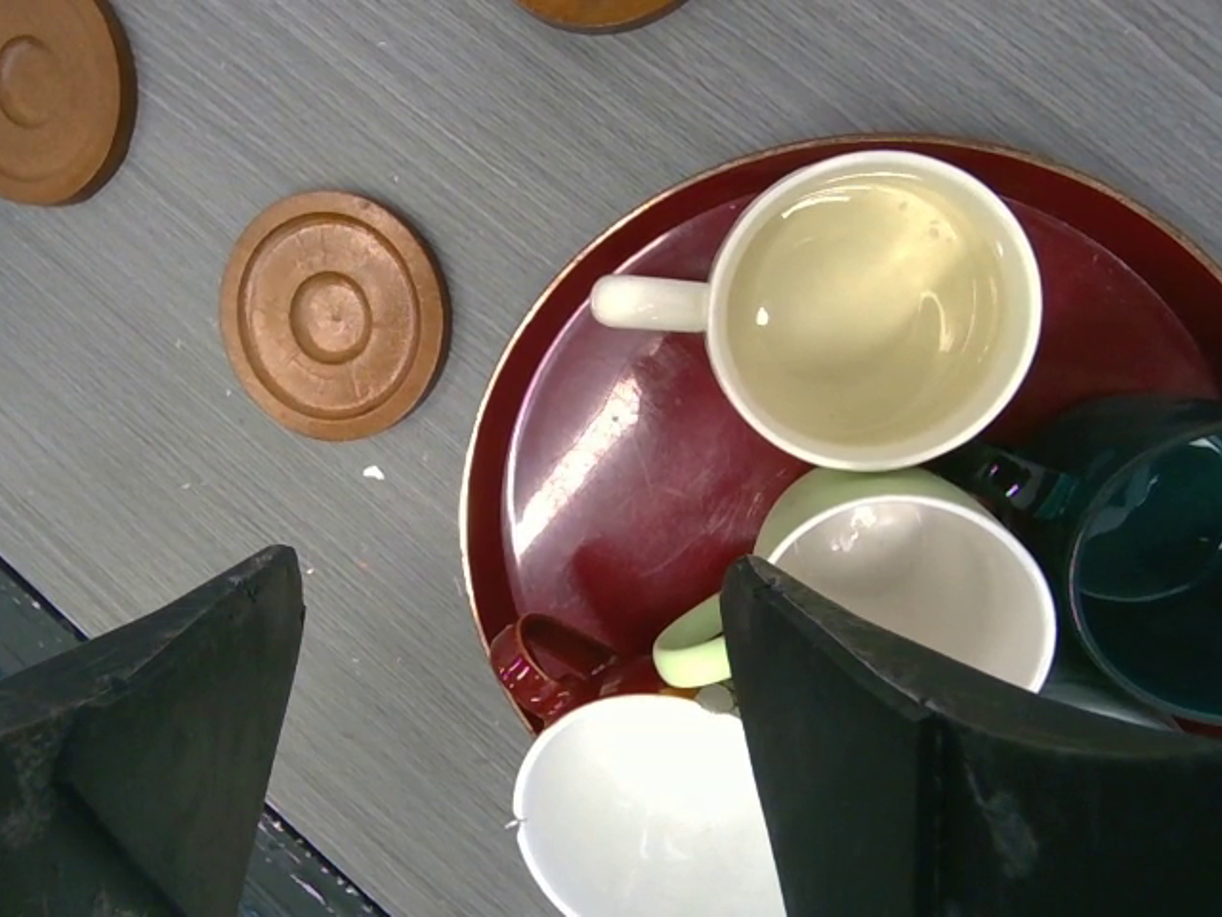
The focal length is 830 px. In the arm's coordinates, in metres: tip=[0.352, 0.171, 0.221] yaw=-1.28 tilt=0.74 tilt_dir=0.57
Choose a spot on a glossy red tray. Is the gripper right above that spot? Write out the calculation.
Glossy red tray: pixel (623, 478)
Going straight down, the gripper lands at: (636, 432)
Offset right in the image ≈ -0.005 m
Offset up in the image ≈ -0.020 m
Image right, in the arm's axes = (cos(yaw), sin(yaw)) = (cos(-1.28), sin(-1.28)) = (0.287, -0.958)
Image up, in the arm's axes = (-sin(yaw), cos(yaw)) = (0.958, 0.287)
Move = offset right × image right + offset up × image up = -0.005 × (0.287, -0.958) + (-0.020) × (0.958, 0.287) = (-0.021, -0.001) m
Goal = tip + move = (0.352, 0.171) + (-0.021, -0.001) = (0.331, 0.170) m
Length of the move = √((-0.021)² + (-0.001)²) = 0.021 m
Lined up (within 0.02 m)? 0.021 ≥ 0.02, so no
